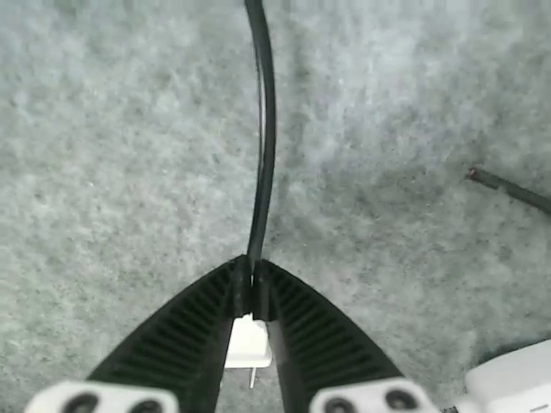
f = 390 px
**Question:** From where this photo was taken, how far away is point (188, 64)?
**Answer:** Its depth is about 11.2cm.

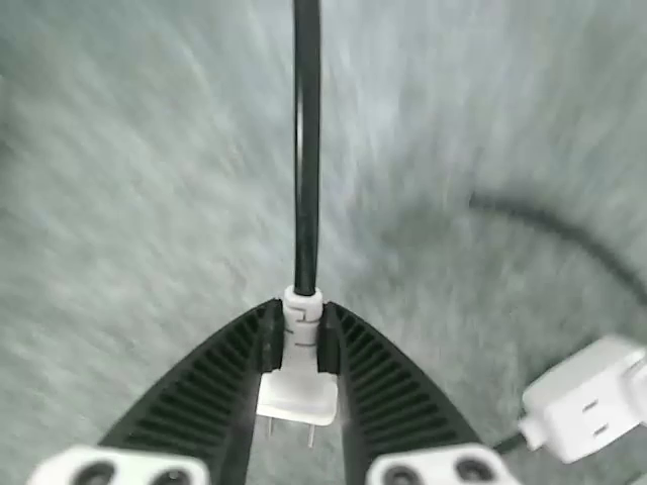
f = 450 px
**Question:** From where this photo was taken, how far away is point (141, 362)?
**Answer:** Its depth is about 18.5cm.

